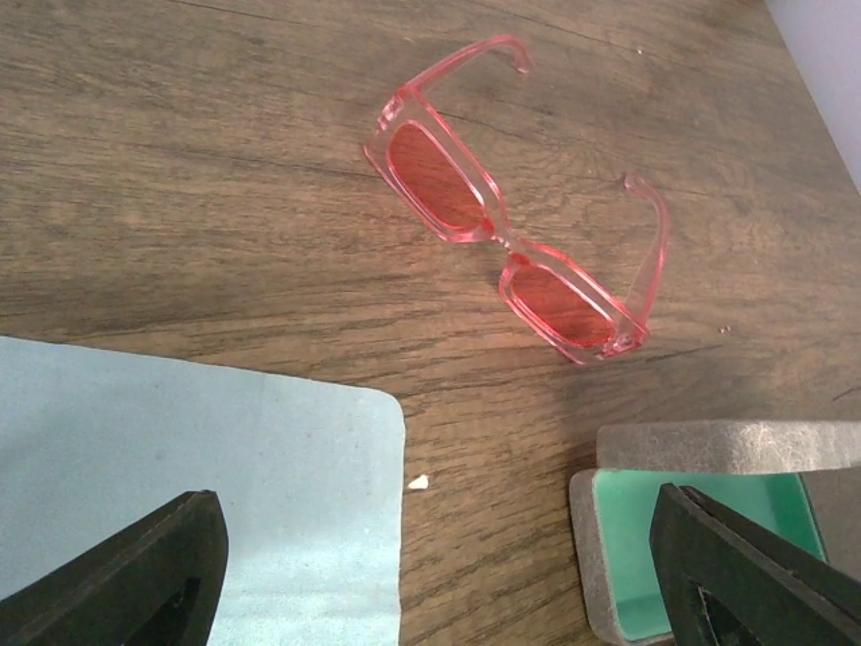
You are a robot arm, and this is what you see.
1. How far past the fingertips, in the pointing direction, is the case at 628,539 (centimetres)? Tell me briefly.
10 centimetres more.
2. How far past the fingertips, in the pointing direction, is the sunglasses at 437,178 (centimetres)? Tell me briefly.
19 centimetres more.
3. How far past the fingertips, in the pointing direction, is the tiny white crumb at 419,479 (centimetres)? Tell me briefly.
8 centimetres more.
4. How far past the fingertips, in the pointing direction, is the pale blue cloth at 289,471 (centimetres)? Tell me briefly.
7 centimetres more.
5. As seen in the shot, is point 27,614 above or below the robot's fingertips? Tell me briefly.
Point 27,614 appears below the robot's fingertips in the shot.
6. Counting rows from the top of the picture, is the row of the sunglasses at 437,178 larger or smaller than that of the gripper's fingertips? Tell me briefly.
The row number is smaller for the sunglasses at 437,178.
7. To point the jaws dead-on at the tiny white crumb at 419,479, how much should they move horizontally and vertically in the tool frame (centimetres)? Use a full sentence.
It's 1 centimetre to the left and 6 centimetres down in the gripper's frame.
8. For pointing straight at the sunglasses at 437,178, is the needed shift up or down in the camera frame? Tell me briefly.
Up, in the camera frame.
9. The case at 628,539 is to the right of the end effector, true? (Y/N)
Y
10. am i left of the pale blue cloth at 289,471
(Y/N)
N
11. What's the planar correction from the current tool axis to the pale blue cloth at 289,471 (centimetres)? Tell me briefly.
Move 5 centimetres left and 4 centimetres down.
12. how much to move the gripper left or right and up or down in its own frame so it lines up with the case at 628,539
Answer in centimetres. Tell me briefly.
Move 8 centimetres right and 11 centimetres down.
